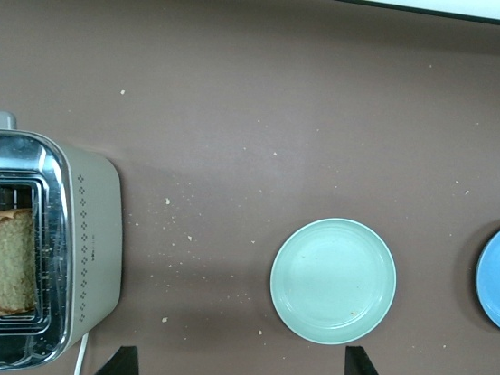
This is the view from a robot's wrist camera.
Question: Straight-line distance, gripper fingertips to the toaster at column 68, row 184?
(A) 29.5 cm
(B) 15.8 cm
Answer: A

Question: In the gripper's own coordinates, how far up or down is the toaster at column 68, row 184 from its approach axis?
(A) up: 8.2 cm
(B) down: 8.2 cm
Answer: A

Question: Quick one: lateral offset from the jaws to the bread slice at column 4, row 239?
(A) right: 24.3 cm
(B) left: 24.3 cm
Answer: B

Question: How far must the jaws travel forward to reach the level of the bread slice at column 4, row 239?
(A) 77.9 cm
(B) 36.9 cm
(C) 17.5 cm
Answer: C

